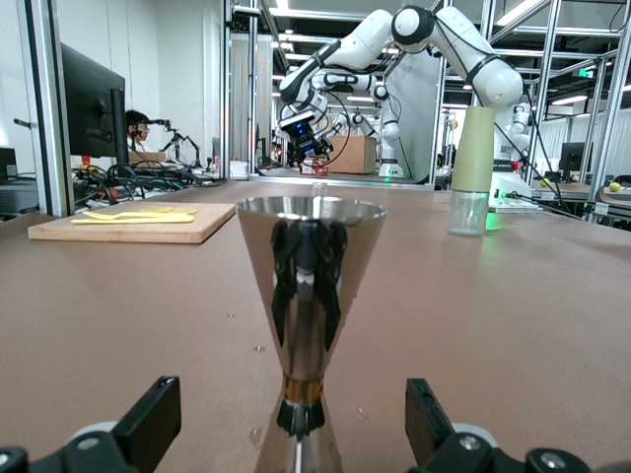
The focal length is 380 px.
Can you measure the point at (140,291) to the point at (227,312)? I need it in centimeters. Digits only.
9.9
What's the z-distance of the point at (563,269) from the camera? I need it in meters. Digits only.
0.506
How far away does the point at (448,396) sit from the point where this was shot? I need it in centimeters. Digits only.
21.8
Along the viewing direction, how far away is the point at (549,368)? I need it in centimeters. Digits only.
25.3
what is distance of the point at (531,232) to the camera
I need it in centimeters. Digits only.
79.1
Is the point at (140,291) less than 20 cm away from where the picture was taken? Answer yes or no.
no
